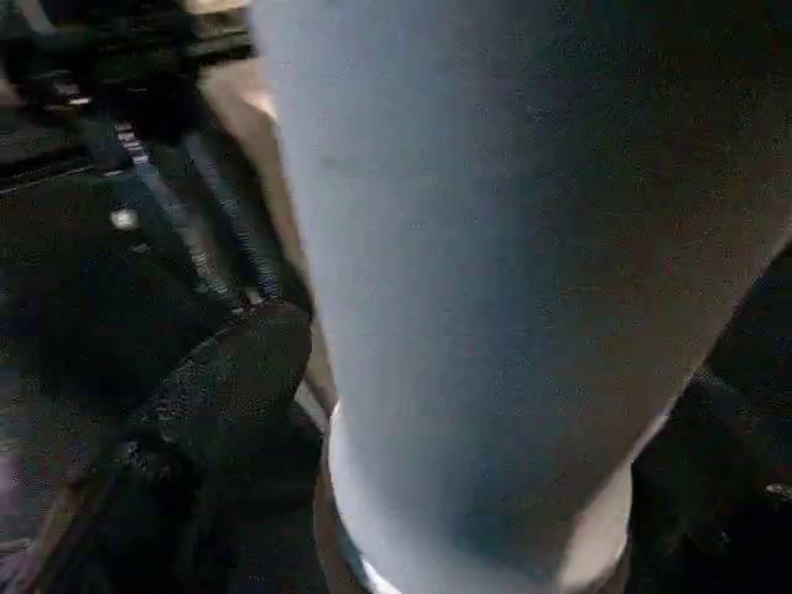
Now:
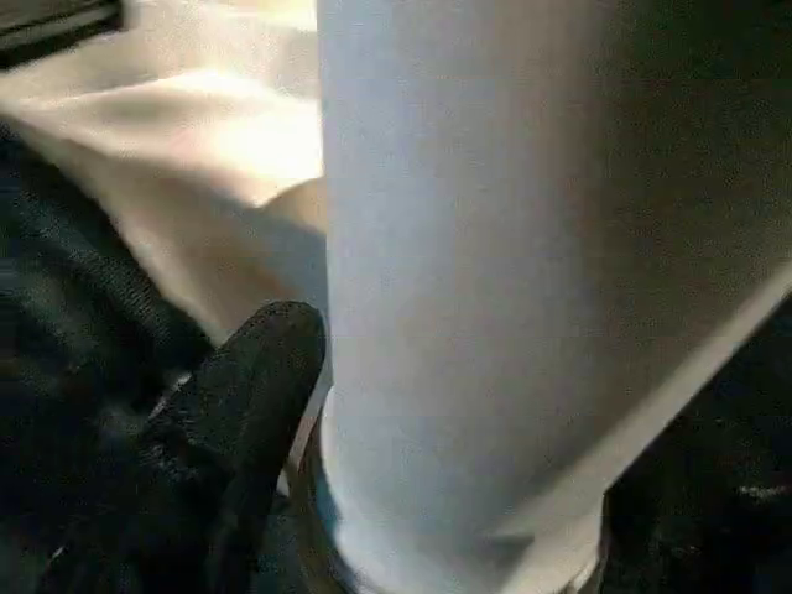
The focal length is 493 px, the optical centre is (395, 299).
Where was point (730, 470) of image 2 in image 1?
on the gripper
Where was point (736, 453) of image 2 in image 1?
on the gripper
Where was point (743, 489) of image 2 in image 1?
on the gripper
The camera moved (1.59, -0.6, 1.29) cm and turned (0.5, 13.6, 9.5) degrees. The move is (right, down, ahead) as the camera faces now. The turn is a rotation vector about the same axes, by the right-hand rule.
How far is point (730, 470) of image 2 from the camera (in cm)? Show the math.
Match in image 1: it moves with the camera, so can't triangulate
Depth: about 6.5 cm
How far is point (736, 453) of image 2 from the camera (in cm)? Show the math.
Match in image 1: it moves with the camera, so can't triangulate
Depth: about 6.5 cm
